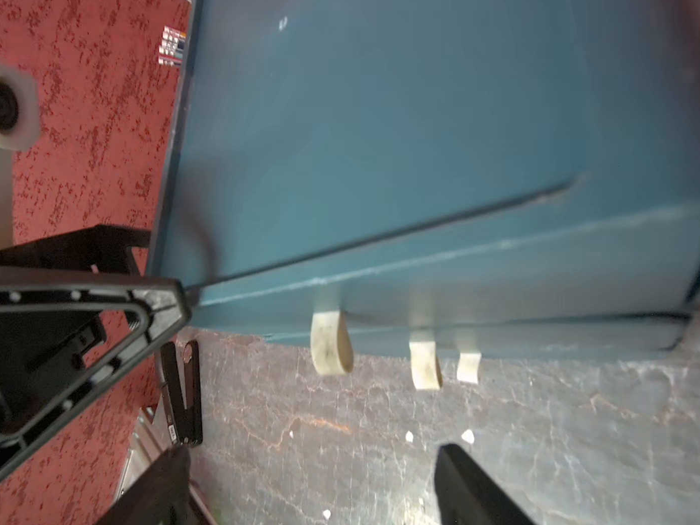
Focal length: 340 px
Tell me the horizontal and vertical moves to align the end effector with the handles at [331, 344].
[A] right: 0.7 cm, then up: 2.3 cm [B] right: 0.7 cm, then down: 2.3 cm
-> A
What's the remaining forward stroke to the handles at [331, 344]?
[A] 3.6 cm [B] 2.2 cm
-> B
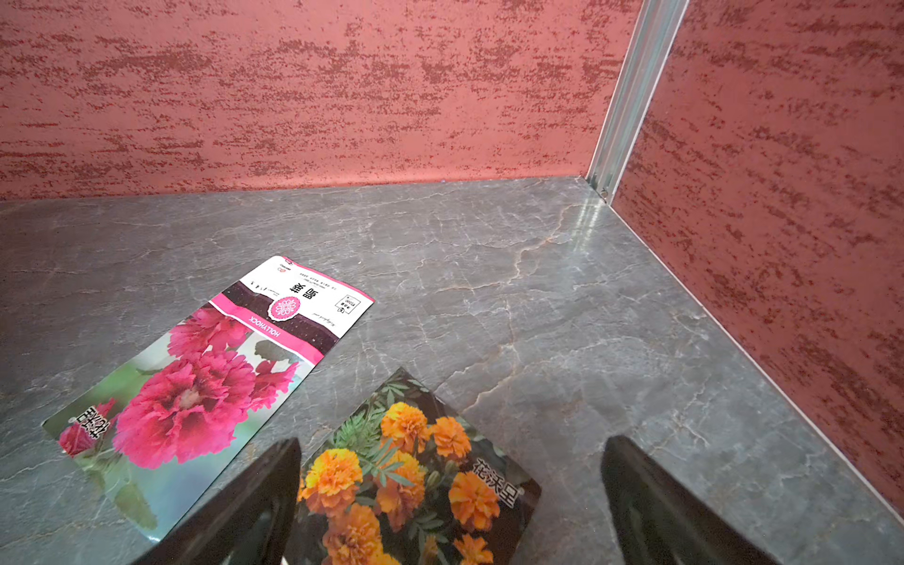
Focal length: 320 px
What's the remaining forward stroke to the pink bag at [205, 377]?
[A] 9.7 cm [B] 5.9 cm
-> A
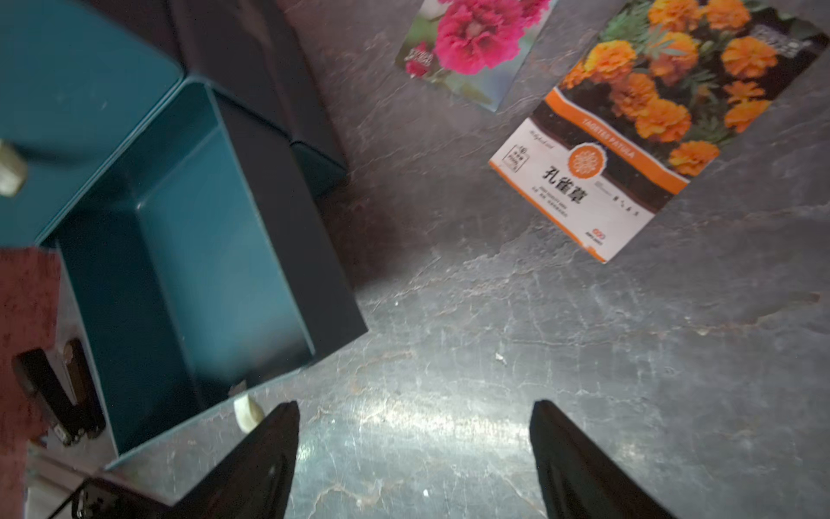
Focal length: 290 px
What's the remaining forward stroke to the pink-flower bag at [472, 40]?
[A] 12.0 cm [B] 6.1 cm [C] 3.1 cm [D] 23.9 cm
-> D
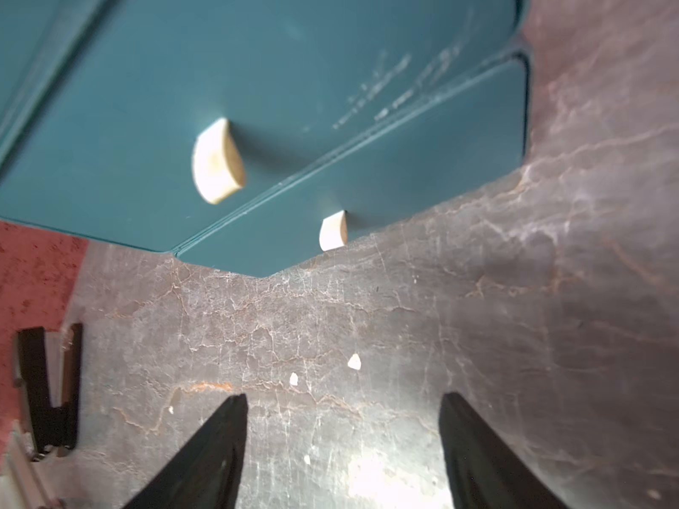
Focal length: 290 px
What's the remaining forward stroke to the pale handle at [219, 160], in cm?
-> 2.6 cm.
